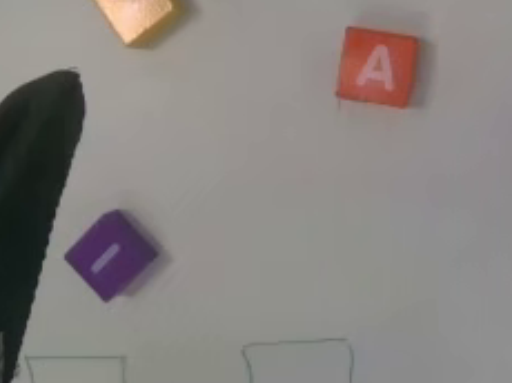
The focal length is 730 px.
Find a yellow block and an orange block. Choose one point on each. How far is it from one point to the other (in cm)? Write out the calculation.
Yellow block: pixel (134, 1), depth ≈ 31.6 cm
Orange block: pixel (381, 52), depth ≈ 29.8 cm
Gap in the image plane ≈ 10.8 cm
Depth gap = 31.6 - 29.8 = 1.8 cm
Distance = √(gap in the image plane² + depth gap²) = √(10.8² + 1.8²) = 10.9 cm
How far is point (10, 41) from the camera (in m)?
0.35
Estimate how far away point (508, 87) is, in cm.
30.5
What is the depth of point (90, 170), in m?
0.34
